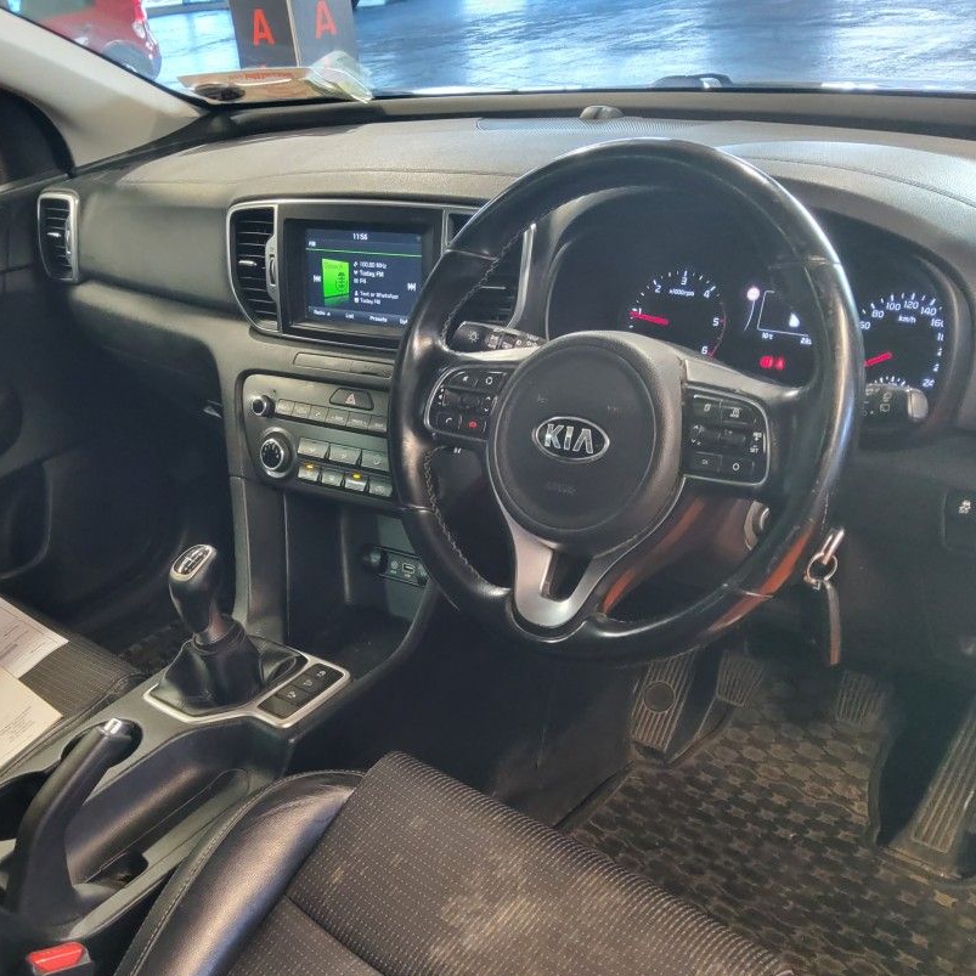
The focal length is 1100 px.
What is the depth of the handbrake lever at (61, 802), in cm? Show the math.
Edge pixels: (91, 728), (54, 927)
Real span ~ 16.9 cm
Span in pixels = sqrt((91 - 54)**2 + (927 - 728)**2) = 202 px
Depth = focal length * real span / span in pixels = 1100 * 16.9 / 202 = 92.0 cm
